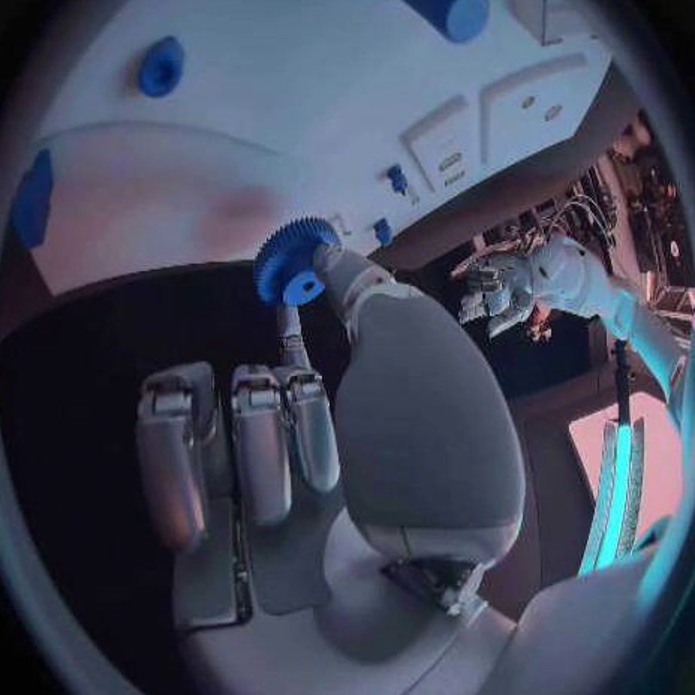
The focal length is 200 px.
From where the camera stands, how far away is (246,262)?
0.596ft

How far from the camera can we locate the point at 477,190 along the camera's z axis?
236mm

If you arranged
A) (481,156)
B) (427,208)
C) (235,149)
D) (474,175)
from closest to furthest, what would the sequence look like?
1. (235,149)
2. (481,156)
3. (474,175)
4. (427,208)

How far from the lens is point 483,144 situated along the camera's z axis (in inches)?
5.06

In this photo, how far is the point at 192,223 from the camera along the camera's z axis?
10.1 centimetres

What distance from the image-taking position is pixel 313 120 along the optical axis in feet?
0.263

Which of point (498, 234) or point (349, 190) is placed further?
point (498, 234)

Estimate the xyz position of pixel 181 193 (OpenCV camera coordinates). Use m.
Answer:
(-0.092, -0.069, 0.077)

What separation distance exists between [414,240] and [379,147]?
0.889 ft

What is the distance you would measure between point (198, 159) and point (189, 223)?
1.77 inches

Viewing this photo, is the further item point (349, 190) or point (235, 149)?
point (349, 190)

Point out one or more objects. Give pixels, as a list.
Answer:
- gear (294, 264)

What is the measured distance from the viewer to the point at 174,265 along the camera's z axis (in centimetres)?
12.2

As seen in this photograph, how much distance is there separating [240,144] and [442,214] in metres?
0.316

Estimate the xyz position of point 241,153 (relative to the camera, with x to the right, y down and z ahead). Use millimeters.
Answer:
(-56, -82, 79)

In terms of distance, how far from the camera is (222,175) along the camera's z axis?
0.085 meters

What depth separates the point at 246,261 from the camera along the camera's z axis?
18.0cm

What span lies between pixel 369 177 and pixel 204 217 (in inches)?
5.16
